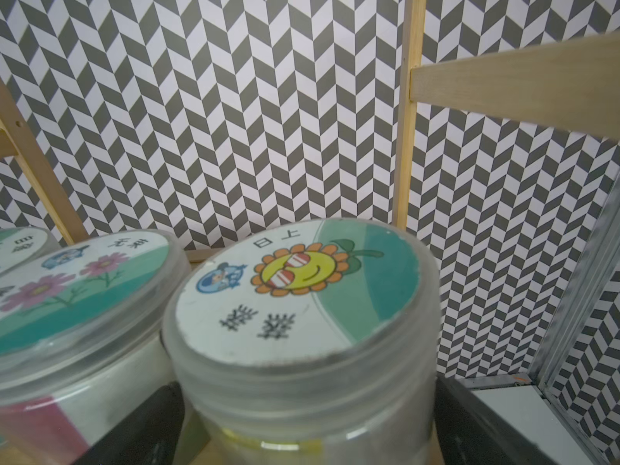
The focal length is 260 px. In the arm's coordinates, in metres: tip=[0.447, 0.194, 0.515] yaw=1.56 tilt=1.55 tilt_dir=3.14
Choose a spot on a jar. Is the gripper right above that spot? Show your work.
Jar: pixel (301, 322)
Where the gripper would land: (290, 390)
Offset right in the image ≈ 0.008 m
Offset up in the image ≈ -0.010 m (measured parallel to the ground, though from here the point appears above the landing spot)
Image right, in the arm's axes = (cos(yaw), sin(yaw)) = (cos(1.56), sin(1.56)) = (0.011, 1.000)
Image up, in the arm's axes = (-sin(yaw), cos(yaw)) = (-1.000, 0.011)
Move = offset right * image right + offset up * image up = 0.008 * (0.011, 1.000) + (-0.010) * (-1.000, 0.011) = (0.010, 0.008) m
Target = tip + move = (0.447, 0.194) + (0.010, 0.008) = (0.457, 0.202) m
Length of the move = sqrt(0.010^2 + 0.008^2) = 0.013 m
Lined up (within 0.02 m)? 0.013 < 0.02, so yes
